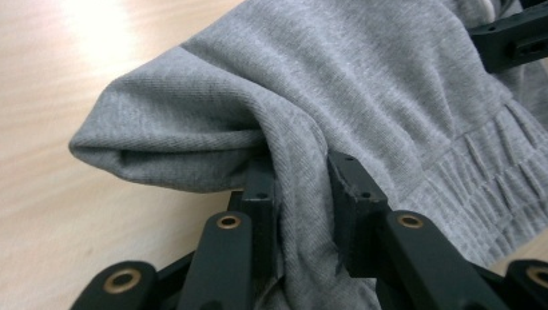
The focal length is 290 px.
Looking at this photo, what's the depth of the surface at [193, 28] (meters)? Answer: 0.273 m
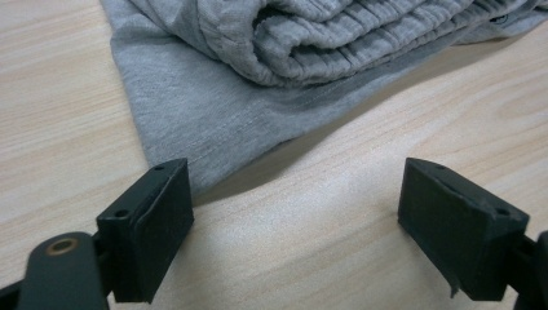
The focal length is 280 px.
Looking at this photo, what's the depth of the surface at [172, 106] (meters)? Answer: 0.118 m
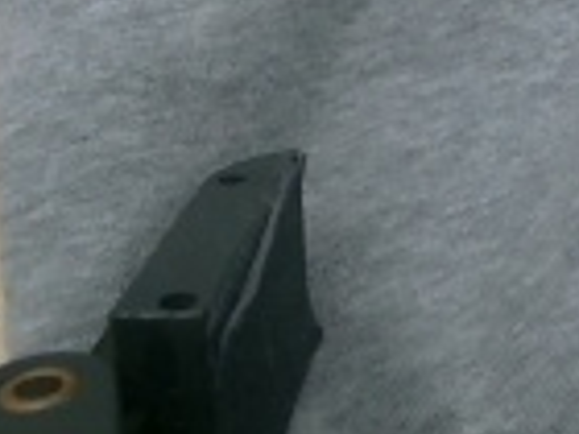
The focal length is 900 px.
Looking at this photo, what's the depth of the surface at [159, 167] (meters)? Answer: 0.103 m
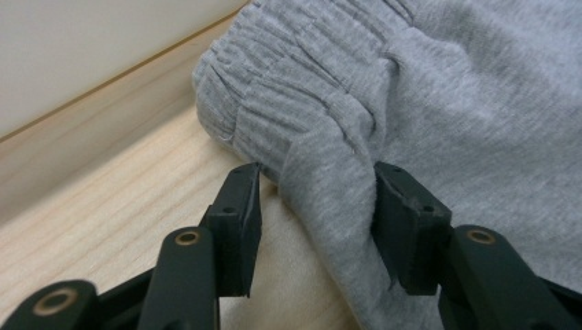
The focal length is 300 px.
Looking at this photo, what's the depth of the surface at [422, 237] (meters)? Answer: 0.070 m
